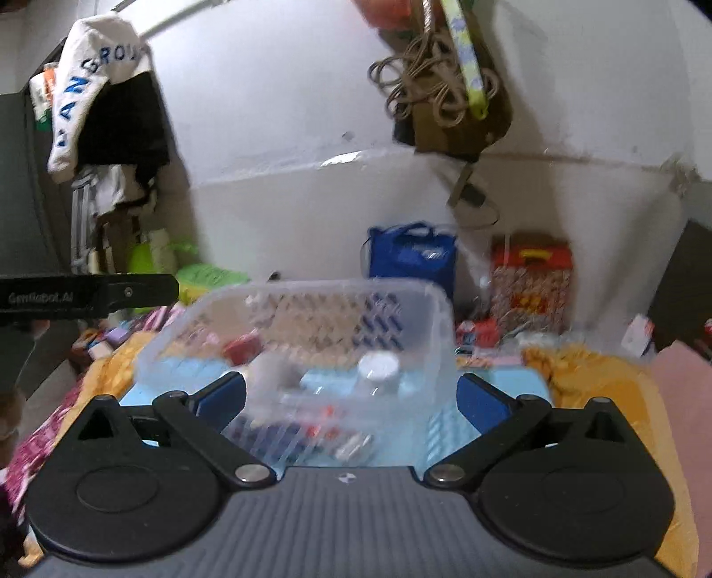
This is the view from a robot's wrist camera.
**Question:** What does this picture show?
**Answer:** A black gripper with two fingers faces a clear plastic basket holding a few items, with bags and other belongings against a white wall behind it.

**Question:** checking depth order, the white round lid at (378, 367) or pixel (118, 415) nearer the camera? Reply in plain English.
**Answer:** Pixel (118, 415) is closer.

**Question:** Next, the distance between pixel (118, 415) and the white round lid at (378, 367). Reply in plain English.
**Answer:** 25.6 centimetres or so.

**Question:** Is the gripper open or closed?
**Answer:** It's open.

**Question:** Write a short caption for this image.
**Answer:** Gripper facing a clear plastic basket

